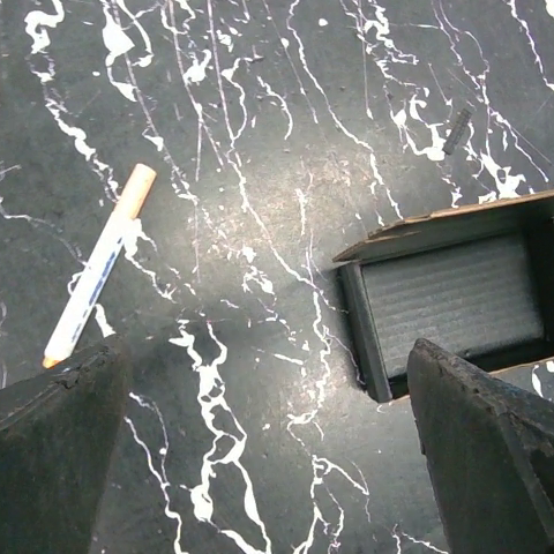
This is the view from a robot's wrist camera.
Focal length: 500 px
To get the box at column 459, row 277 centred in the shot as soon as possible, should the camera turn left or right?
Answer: right
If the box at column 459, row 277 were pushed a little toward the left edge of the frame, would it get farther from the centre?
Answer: no
